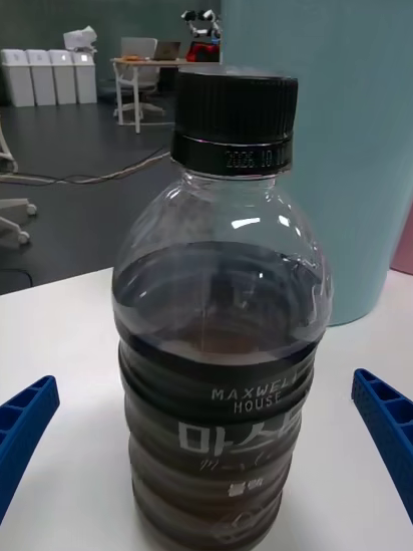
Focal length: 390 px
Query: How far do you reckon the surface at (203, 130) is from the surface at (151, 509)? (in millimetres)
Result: 138 mm or so.
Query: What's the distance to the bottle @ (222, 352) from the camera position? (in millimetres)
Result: It's 98 mm away.
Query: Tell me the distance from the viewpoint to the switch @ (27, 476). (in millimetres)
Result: I can't find the switch in this picture.
